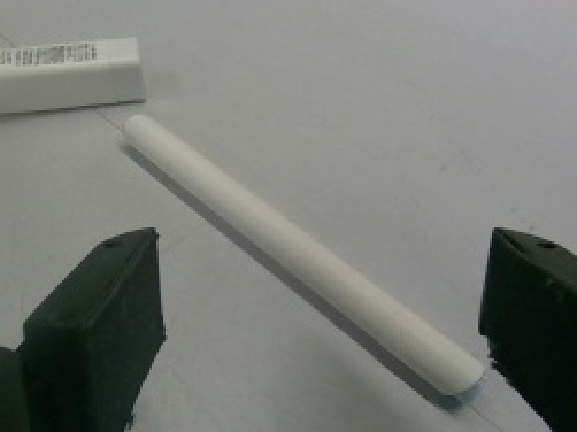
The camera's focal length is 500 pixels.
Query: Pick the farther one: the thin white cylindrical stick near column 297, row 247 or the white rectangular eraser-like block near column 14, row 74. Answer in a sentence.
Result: For the thin white cylindrical stick near column 297, row 247 versus the white rectangular eraser-like block near column 14, row 74, the deeper object is the white rectangular eraser-like block.
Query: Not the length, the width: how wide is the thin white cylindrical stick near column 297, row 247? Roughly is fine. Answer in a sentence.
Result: To fit around the thin white cylindrical stick near column 297, row 247, the fingers should spread 1 centimeter.
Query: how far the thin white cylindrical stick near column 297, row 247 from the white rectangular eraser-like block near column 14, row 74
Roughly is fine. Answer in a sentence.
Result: The distance separating the thin white cylindrical stick near column 297, row 247 and the white rectangular eraser-like block near column 14, row 74 is roughly 13 centimeters.
